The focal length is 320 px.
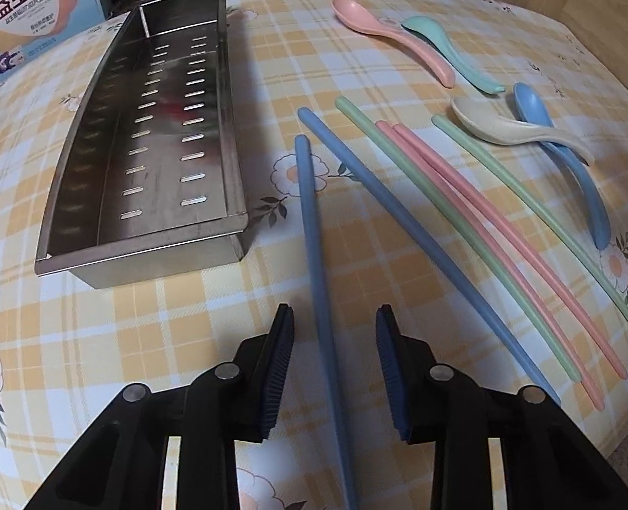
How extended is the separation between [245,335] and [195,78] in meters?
0.193

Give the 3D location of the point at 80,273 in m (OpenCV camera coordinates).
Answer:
(-0.105, 0.010, 0.113)

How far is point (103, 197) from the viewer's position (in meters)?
0.156

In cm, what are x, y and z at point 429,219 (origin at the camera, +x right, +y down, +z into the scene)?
(6.0, -1.8, 15.8)

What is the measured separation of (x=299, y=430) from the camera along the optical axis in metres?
0.115

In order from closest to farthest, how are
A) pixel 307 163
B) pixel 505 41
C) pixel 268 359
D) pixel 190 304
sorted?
pixel 268 359, pixel 190 304, pixel 307 163, pixel 505 41

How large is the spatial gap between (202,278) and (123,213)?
6.5 cm

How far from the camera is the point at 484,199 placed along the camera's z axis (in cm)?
16.2

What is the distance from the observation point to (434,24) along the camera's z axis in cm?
23.5

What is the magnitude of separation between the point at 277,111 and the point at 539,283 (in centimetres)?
19.1

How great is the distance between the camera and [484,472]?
1.66 inches

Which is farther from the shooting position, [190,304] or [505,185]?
[505,185]

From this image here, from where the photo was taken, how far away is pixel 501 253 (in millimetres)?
150

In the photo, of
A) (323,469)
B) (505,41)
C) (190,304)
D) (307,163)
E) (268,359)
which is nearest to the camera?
(268,359)

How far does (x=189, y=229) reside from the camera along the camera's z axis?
105mm

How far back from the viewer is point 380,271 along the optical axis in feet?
0.476

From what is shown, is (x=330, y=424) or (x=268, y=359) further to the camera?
(x=330, y=424)

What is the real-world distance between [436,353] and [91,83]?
0.252 m

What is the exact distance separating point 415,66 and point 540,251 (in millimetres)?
180

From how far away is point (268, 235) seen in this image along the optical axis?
151 millimetres

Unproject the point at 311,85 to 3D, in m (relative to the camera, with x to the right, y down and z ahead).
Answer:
(-0.003, -0.119, 0.201)

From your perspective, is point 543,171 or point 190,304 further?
point 543,171

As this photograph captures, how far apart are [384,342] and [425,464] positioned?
0.066 meters
